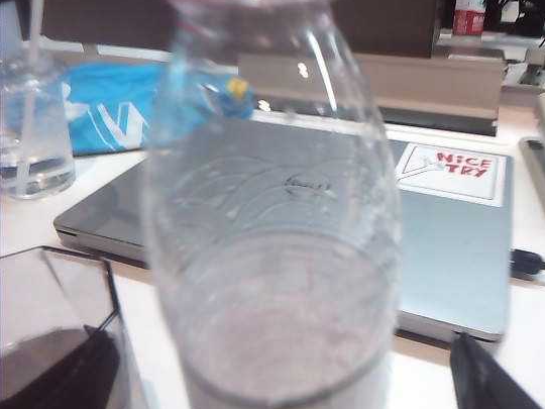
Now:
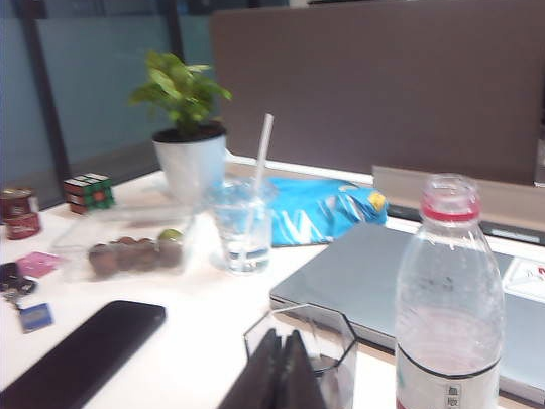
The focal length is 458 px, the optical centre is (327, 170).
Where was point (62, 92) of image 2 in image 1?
out of view
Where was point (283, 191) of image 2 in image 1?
[106, 79]
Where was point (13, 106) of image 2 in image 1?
out of view
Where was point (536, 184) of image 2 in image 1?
[432, 57]
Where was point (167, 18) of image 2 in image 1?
out of view
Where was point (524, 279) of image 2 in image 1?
[420, 169]
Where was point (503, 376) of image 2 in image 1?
[399, 310]
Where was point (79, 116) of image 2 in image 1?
out of view
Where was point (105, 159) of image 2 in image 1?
out of view
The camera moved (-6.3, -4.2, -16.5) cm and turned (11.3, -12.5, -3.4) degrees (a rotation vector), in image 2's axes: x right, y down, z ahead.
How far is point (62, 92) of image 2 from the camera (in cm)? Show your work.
Match in image 1: out of view, so can't triangulate
Depth by eye: about 272.4 cm
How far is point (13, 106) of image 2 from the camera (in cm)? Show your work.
Match in image 1: out of view, so can't triangulate
Depth by eye: about 251.0 cm
